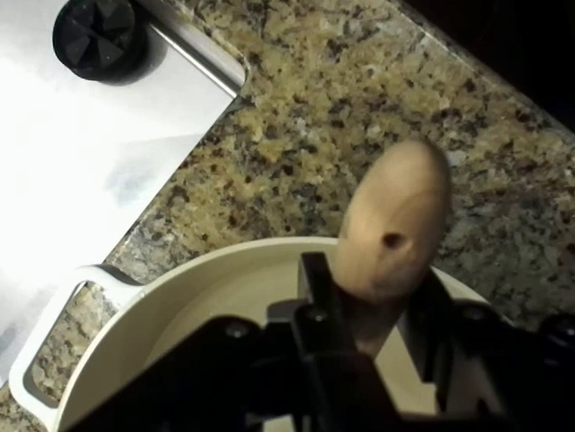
What is the distance between the camera and the light-brown wooden spoon at (x=396, y=209) (inches)?

5.2 inches

How far is the speckled granite countertop at (x=299, y=115) from where the picture was taken (inches)?

14.1 inches

what depth is the stainless-steel sink at (x=15, y=215) at
I need it in inches.

21.5 inches

Tell me how much more distant the point at (x=164, y=49) is than the point at (x=287, y=318). I need it in inches.

15.7 inches

How far is the point at (x=78, y=349) away from the stainless-steel sink at (x=15, y=215) (inches)?

9.3 inches

